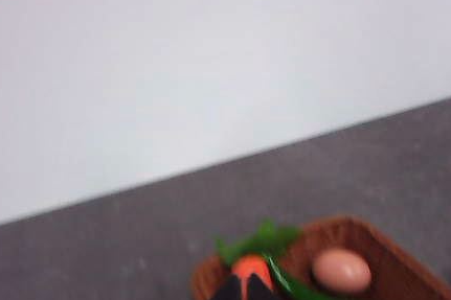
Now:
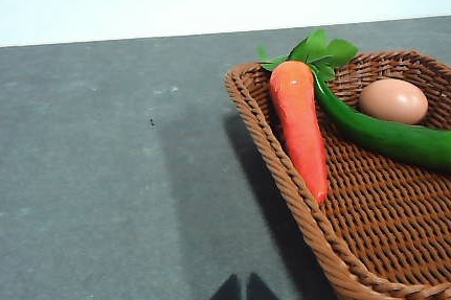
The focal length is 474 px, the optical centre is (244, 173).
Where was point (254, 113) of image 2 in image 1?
out of view
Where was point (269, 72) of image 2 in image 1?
[228, 267]
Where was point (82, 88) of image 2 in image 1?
[54, 279]
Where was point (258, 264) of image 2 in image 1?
out of view
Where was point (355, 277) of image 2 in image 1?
out of view
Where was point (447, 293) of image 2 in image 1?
out of view
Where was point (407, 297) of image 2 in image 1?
out of view
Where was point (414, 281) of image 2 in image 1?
out of view
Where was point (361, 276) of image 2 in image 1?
out of view
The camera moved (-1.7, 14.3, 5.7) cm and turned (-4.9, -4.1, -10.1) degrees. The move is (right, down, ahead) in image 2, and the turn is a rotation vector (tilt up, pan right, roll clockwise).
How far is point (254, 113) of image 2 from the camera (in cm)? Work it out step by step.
In image 1: out of view, so can't triangulate
Estimated depth: about 35.0 cm
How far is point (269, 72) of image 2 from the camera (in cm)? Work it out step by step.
In image 1: (228, 267)
Lens distortion: small
Corrected for the turn = (228, 267) rotated by (4.9, 4.1, 10.1) degrees = (249, 224)
Disparity in y = 224 - 72 = 152 px
Pixels from centre = 224 - 173 = 51 px
Depth = (focal length * move down - pixels from centre * move ahead) / disparity = (474 * 14.3 - 51 * 5.7) / 152 = (6778.2 - 290.7) / 152 = 6487.5 / 152 = 42.7 cm
